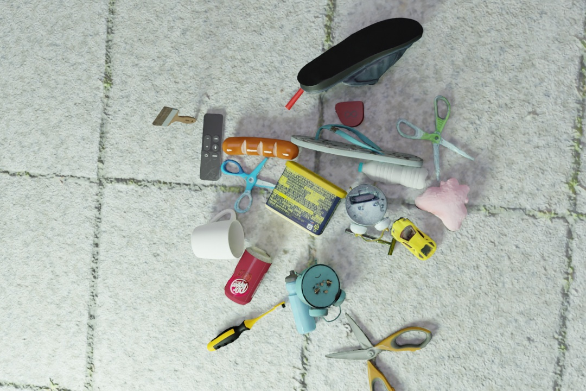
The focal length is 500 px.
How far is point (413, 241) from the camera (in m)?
0.971
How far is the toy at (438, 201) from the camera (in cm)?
97.6
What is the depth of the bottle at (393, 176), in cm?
99.8
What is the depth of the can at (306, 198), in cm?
101.6
